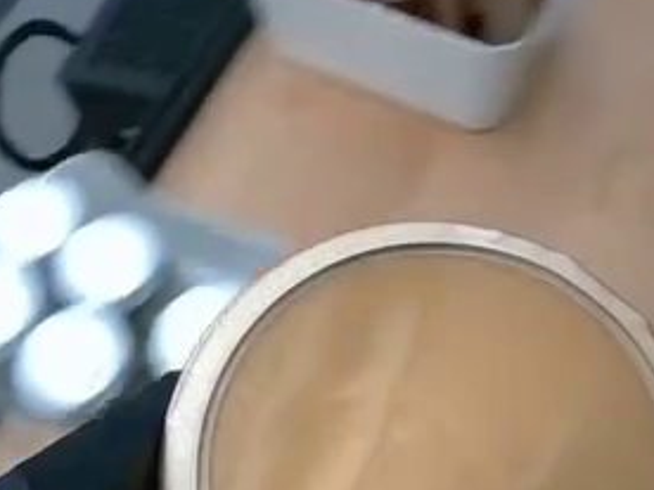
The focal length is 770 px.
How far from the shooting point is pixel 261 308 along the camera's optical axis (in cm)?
9.4

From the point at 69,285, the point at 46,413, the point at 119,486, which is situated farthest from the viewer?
the point at 69,285

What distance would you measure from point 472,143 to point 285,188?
122 mm

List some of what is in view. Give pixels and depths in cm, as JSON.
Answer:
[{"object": "round tan-topped tub", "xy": [430, 469], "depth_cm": 8.5}]

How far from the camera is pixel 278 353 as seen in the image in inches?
3.64

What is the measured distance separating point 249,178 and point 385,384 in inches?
16.00

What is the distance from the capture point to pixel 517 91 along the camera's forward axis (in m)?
0.472

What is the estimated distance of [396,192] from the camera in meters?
0.474

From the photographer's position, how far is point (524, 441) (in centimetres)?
8.6

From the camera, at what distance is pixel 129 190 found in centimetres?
41.0

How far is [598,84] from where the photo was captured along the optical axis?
0.504m

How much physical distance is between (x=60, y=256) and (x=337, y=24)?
23.5 centimetres

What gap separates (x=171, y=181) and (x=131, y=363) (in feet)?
0.646

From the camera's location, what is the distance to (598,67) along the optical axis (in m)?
0.512

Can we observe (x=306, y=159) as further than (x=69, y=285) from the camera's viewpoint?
Yes

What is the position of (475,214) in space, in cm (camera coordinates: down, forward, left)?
(-1.8, 46.1, -8.9)

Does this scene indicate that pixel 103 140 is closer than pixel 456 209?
No

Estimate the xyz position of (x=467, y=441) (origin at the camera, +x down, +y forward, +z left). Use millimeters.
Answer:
(23, 87, -16)
